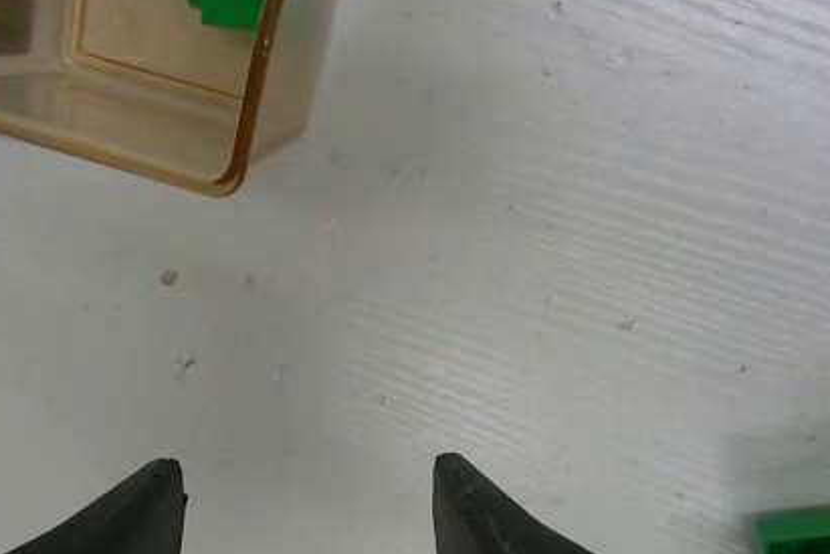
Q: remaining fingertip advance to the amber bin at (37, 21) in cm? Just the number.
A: 12.9
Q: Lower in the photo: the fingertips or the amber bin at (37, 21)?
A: the fingertips
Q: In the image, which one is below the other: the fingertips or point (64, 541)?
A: point (64, 541)
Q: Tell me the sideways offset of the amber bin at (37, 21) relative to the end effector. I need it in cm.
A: left 7.5
